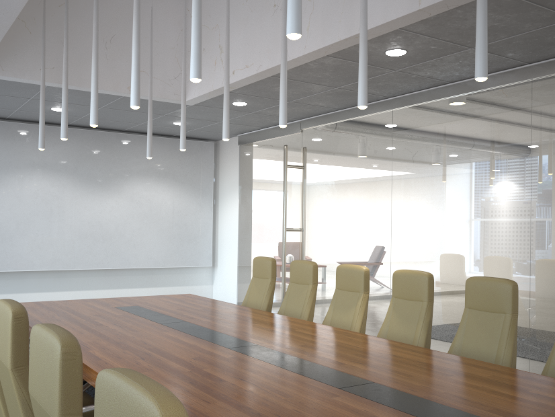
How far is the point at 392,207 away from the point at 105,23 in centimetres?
442

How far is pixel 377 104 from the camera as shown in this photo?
818 cm

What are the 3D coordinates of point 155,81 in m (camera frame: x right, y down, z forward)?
(-1.64, -1.71, 8.01)

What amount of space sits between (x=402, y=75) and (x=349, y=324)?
292 cm

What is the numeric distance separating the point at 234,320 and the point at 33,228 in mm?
5801

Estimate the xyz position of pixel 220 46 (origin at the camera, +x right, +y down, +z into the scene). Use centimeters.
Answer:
(-71, -202, 745)

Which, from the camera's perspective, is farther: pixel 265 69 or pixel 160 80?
pixel 160 80

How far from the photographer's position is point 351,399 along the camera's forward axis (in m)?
3.02

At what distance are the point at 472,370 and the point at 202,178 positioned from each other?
859 cm

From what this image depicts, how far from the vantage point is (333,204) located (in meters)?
8.93

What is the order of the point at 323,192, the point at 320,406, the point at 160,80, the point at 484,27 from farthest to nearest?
the point at 323,192 > the point at 160,80 > the point at 484,27 > the point at 320,406

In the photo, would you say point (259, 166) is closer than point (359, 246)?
No

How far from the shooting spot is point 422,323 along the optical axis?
5053 mm

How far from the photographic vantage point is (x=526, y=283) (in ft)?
20.7

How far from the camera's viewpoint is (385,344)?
4482 millimetres

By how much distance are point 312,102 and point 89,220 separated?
4680 millimetres

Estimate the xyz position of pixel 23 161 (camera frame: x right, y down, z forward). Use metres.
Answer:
(-4.24, -0.78, 9.84)

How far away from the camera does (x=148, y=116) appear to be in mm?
7613

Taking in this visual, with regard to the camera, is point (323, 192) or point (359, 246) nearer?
point (359, 246)

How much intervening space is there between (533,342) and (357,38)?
11.7 ft

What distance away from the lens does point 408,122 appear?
7739mm

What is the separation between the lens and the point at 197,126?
34.1 ft

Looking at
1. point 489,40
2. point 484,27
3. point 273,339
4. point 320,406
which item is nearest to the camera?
point 320,406
